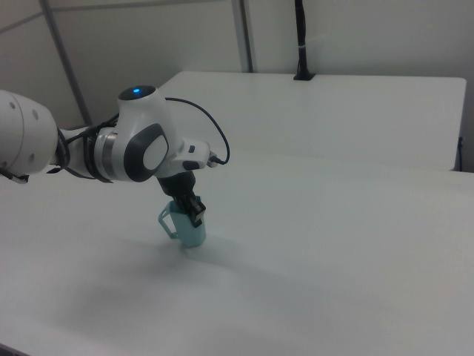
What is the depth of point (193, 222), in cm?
101.8
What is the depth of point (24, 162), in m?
0.56
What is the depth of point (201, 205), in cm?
94.4
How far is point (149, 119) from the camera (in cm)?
79.1
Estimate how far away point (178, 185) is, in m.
0.91
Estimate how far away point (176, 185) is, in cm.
91.0
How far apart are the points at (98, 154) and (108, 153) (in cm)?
2.1
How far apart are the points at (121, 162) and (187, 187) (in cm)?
20.3
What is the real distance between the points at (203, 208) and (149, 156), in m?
0.21
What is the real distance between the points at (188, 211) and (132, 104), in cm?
29.4
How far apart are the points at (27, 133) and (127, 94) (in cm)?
27.4
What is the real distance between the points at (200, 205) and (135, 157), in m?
0.23
